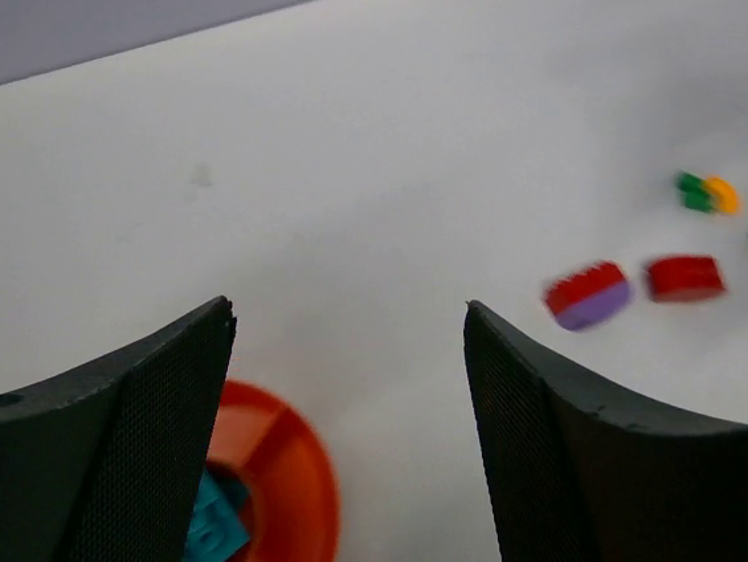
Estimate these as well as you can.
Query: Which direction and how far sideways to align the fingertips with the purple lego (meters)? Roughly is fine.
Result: Right: 0.19 m
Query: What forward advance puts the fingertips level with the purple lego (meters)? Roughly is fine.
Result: About 0.15 m
